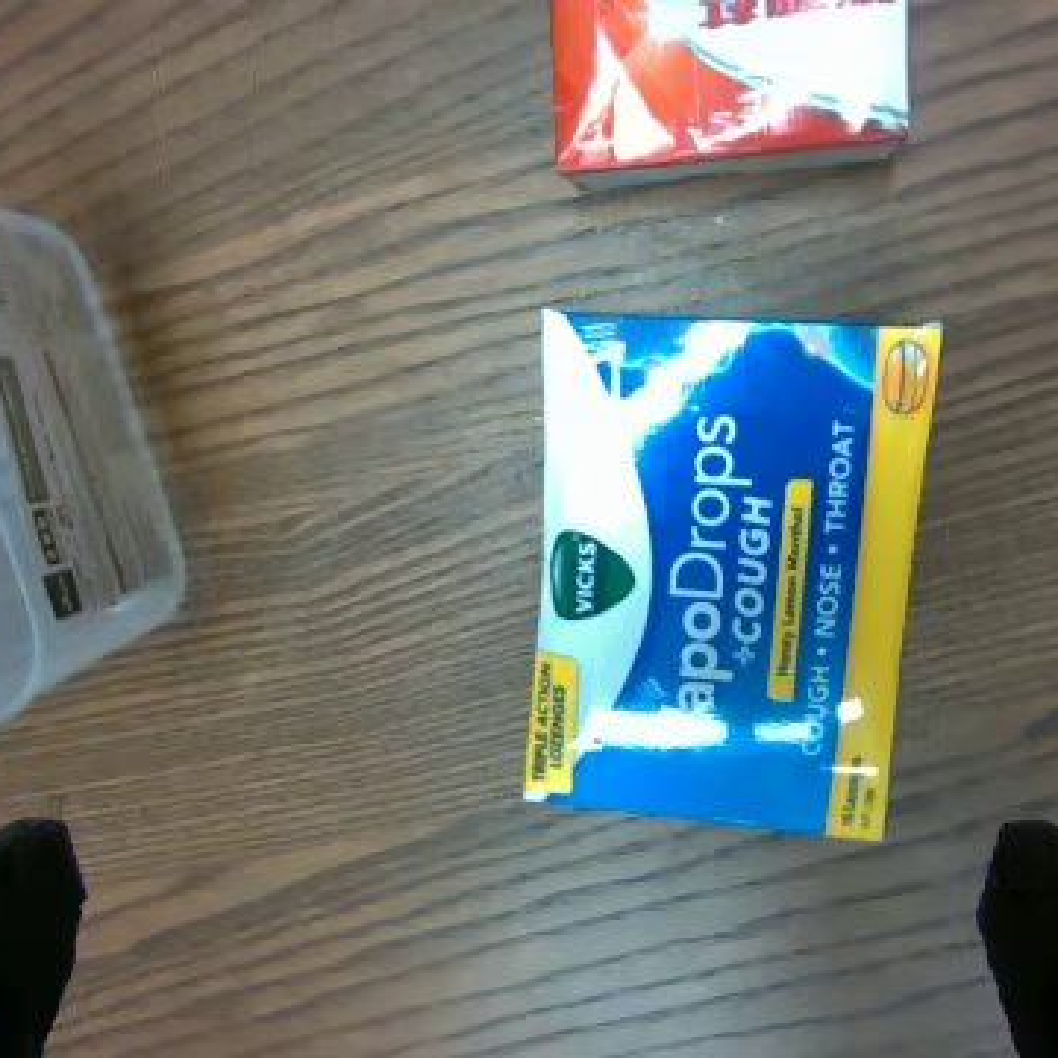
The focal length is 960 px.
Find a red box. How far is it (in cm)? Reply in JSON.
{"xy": [706, 86], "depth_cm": 19.1}
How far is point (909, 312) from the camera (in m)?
0.217
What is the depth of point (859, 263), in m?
0.217
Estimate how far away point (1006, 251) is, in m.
0.211
